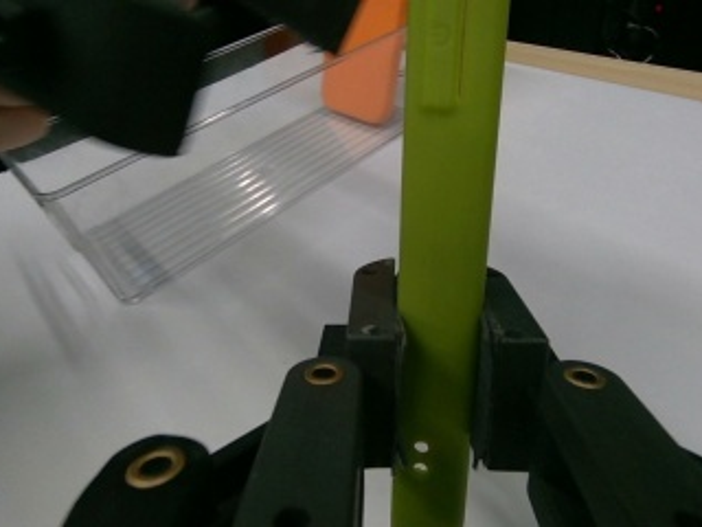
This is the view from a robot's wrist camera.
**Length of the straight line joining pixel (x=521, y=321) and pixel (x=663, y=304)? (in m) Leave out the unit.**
0.165

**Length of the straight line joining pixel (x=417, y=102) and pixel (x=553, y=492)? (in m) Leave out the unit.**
0.060

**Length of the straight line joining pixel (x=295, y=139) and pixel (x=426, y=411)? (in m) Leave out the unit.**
0.314

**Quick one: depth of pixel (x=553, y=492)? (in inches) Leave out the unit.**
2.6

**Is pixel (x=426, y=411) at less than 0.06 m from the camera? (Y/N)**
N

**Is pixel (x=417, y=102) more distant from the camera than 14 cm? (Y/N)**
N

